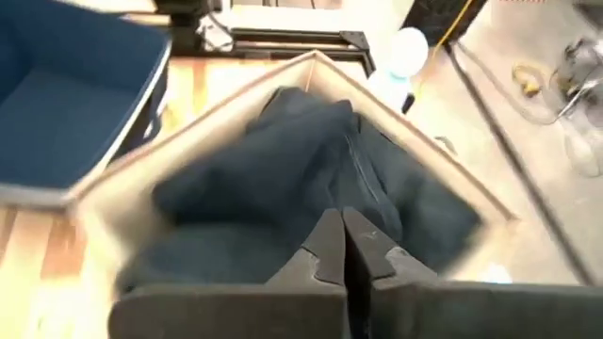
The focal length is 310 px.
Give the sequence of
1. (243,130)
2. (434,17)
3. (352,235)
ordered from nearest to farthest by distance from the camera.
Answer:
(352,235) → (243,130) → (434,17)

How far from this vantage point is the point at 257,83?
0.33 meters

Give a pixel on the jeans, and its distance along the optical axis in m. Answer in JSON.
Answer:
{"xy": [312, 179], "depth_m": 0.326}

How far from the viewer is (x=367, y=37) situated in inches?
26.87

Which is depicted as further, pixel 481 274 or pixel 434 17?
pixel 434 17

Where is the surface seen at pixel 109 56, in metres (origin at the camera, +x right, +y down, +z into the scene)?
(-0.304, -0.178, 0.467)

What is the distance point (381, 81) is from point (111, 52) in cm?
40.5

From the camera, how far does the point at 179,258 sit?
0.24 meters

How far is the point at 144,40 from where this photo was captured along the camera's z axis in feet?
1.43

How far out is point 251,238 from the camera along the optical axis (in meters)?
0.29

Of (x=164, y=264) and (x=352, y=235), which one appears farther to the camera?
(x=164, y=264)

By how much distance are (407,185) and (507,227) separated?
0.342 feet

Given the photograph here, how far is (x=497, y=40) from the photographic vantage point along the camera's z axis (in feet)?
7.44

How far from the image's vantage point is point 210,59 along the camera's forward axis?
0.60 metres

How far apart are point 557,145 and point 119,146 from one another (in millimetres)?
2284

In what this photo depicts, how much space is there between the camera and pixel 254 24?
641 millimetres

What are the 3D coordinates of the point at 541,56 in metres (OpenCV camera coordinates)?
(1.762, -0.865, 2.256)

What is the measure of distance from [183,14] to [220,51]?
0.306ft
